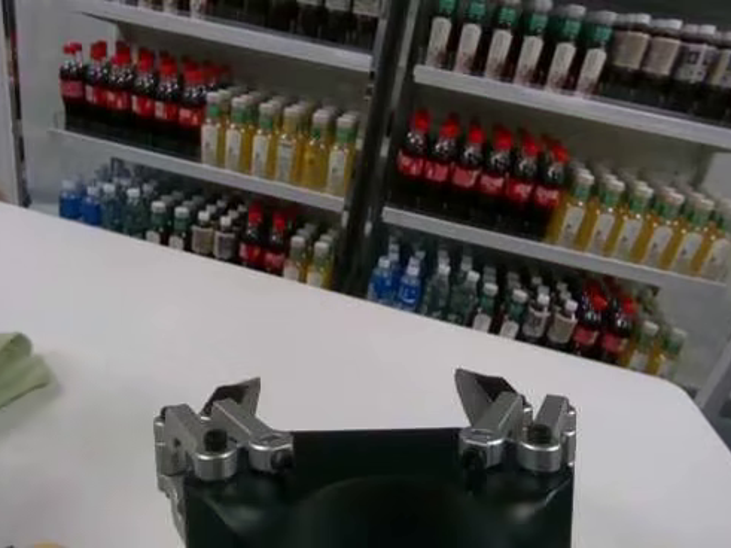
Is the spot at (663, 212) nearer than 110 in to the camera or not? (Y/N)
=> Y.
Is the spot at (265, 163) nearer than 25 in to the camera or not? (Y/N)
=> N.
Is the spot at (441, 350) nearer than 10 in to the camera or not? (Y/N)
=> N.
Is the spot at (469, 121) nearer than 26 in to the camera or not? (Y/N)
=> N.
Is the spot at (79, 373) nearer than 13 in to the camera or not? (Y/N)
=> N.
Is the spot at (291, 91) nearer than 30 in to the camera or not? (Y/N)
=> N.
